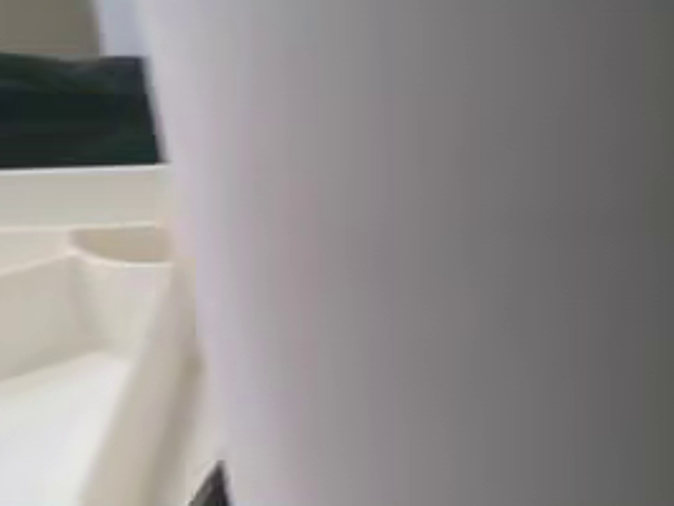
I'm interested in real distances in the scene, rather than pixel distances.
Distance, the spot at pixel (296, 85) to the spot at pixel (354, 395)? ~1.6 cm
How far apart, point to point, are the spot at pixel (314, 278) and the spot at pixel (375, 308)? ~0.4 cm
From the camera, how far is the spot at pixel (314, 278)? ~5.4 cm
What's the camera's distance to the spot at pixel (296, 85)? ~5.1 cm
